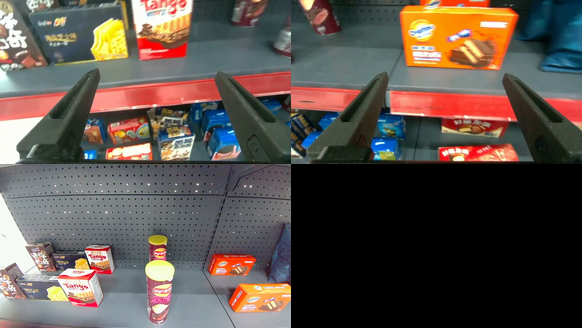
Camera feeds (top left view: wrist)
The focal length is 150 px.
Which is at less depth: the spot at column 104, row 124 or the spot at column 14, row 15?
the spot at column 14, row 15

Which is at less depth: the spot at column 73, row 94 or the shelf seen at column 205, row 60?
the spot at column 73, row 94

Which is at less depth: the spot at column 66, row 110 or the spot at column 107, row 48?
the spot at column 66, row 110

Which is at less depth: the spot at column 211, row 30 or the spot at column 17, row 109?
the spot at column 17, row 109

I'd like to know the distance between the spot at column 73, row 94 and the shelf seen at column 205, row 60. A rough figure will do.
about 0.26 metres

